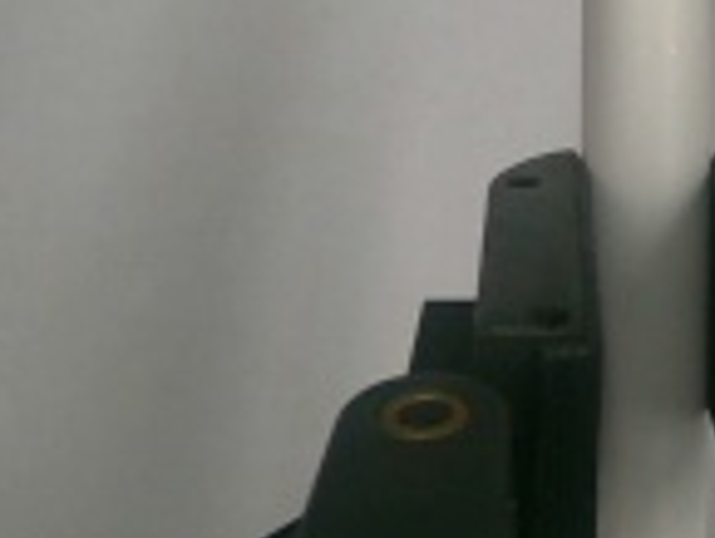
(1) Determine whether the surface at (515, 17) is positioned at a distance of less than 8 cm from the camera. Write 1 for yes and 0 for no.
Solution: 0
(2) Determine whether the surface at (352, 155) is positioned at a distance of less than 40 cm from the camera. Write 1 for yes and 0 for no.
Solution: 1
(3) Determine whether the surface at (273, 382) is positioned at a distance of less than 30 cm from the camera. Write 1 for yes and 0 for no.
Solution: 1
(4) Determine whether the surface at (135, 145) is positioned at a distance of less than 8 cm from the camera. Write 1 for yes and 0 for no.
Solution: 0
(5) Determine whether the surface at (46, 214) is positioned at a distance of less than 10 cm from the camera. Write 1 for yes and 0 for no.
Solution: 0
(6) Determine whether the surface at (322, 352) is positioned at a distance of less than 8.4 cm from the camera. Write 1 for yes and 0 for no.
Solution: 0
